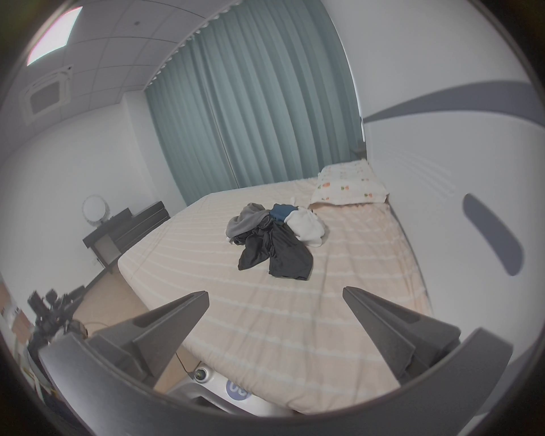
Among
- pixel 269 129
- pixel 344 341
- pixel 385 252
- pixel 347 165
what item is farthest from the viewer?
pixel 269 129

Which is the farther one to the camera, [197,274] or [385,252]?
[197,274]

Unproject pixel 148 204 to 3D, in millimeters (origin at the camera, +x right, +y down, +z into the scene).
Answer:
(-2554, -280, 2497)

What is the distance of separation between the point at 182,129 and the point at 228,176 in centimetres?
119.0

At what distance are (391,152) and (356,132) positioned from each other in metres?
1.08

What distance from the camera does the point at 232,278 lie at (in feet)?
1.72

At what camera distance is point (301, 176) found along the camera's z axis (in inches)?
68.13

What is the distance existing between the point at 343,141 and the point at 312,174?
0.52 meters

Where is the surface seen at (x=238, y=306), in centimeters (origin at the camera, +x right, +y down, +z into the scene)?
(-10.5, 27.3, 41.0)

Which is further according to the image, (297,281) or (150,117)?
(150,117)

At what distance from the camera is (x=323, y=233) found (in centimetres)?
55.6

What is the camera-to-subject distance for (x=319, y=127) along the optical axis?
137.2 cm

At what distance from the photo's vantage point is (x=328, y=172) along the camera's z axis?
1.04 metres

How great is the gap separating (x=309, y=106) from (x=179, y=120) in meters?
2.09

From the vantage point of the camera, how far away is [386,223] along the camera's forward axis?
0.52 m

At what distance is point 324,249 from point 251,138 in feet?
5.53

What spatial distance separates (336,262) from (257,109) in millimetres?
1787

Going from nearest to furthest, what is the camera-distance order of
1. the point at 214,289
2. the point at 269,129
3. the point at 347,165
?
the point at 214,289 < the point at 347,165 < the point at 269,129

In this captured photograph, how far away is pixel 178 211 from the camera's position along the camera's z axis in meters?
2.86

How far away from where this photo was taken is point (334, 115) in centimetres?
125.5

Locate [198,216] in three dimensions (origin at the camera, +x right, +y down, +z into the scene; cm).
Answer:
(-68.0, -1.5, 127.7)

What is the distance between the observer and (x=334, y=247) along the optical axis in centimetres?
51.4

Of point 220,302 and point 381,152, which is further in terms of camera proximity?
point 381,152
